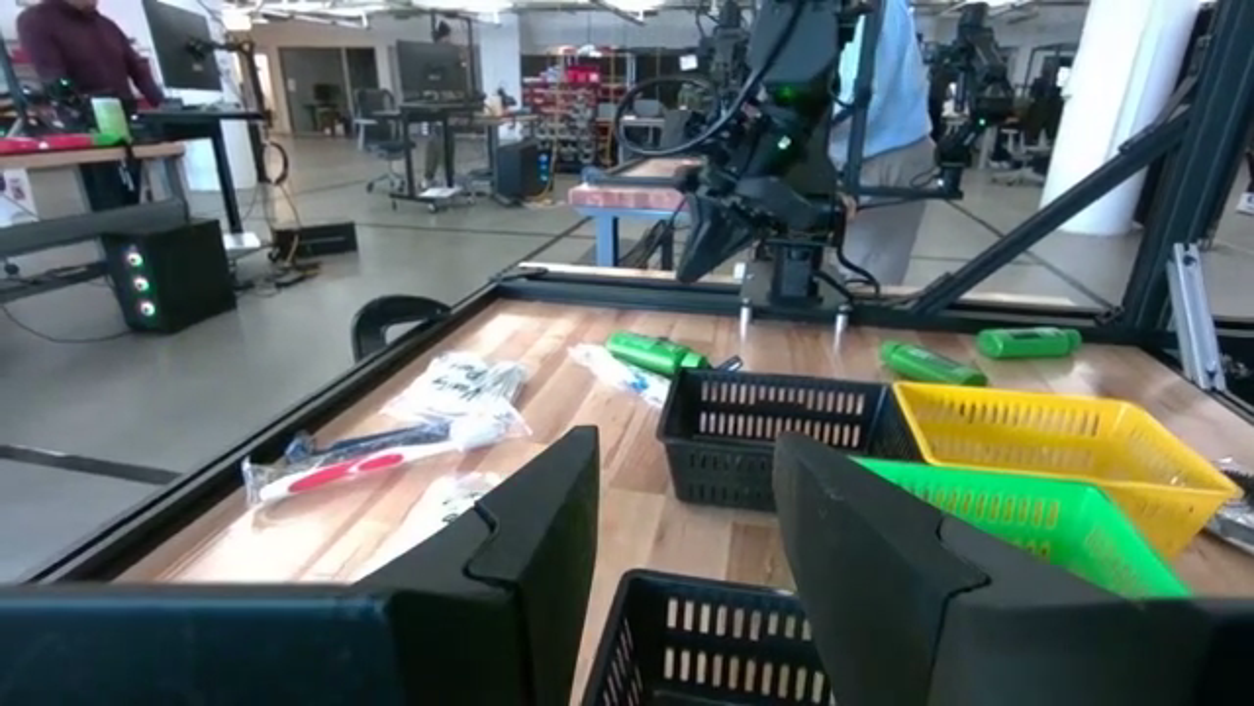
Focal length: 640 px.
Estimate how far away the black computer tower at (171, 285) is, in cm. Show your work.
True size ~ 43.0 cm
Edge pixels: (162, 231), (178, 327)
Size in pixels = sqrt((178 - 162)**2 + (327 - 231)**2) = 97 px
Distance from the camera = focal length * true size / size in pixels = 640 * 43.0 / 97 = 283.7 cm
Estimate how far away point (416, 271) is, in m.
3.545
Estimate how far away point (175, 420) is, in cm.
209.7
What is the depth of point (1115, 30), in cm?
353.1
